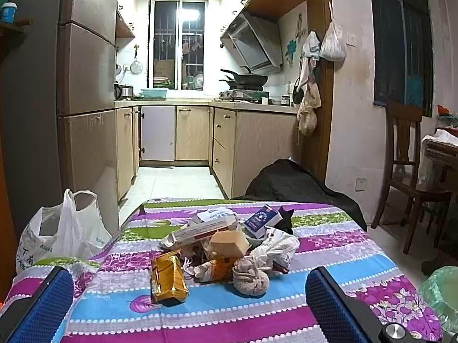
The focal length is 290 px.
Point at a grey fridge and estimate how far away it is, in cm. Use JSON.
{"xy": [59, 55], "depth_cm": 87.7}
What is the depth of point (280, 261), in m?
0.481
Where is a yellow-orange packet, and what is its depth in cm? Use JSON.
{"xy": [169, 282], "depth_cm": 42.2}
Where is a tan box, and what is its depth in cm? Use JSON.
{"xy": [230, 242], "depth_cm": 43.4}
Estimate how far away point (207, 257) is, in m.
0.490
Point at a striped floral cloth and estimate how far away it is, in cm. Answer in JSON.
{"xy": [190, 336], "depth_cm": 34.4}
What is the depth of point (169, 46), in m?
3.582
